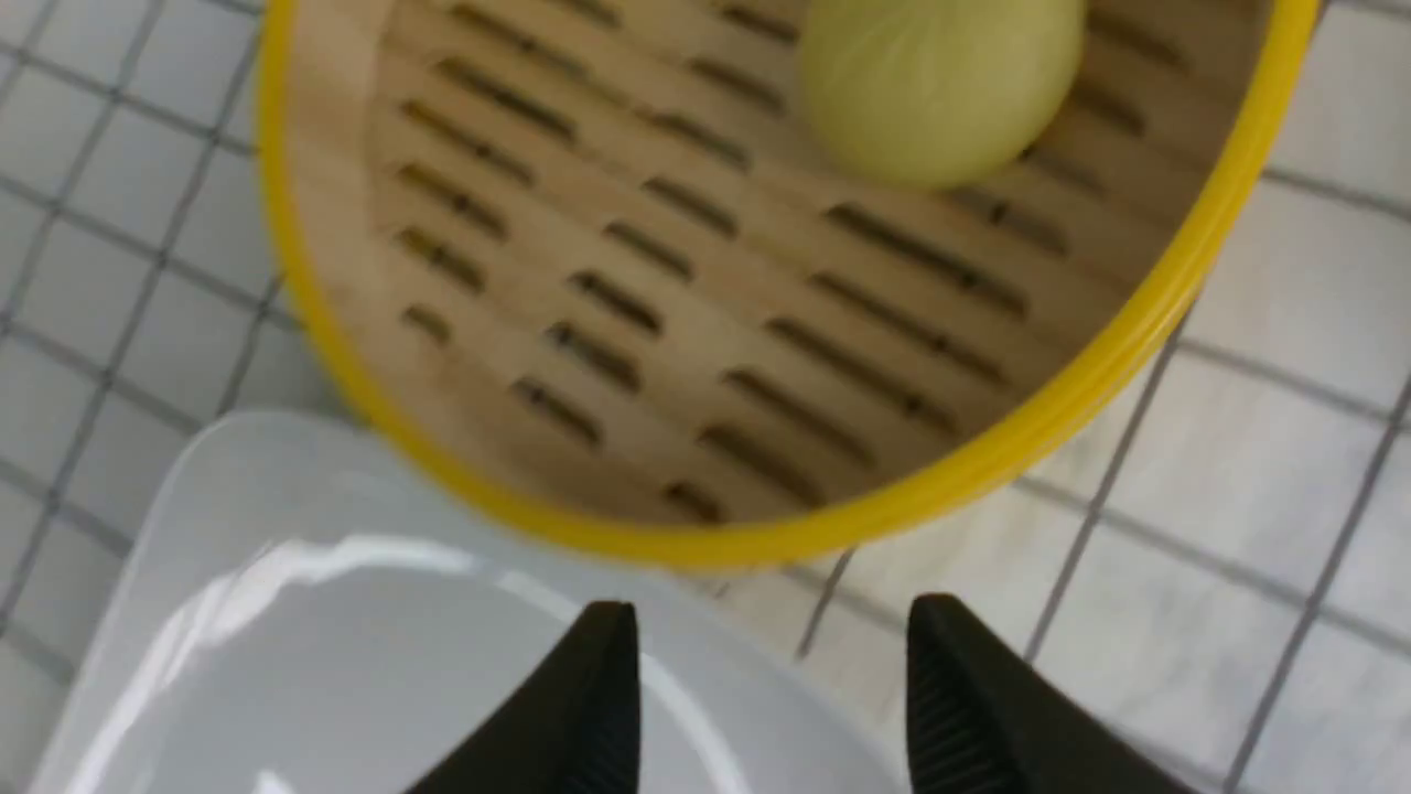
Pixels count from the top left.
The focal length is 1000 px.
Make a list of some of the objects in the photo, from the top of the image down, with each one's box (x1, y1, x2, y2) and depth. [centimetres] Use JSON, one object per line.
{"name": "pale yellow object", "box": [799, 0, 1085, 189], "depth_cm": 20.4}
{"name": "yellow rimmed basket", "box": [259, 0, 1318, 567], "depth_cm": 24.7}

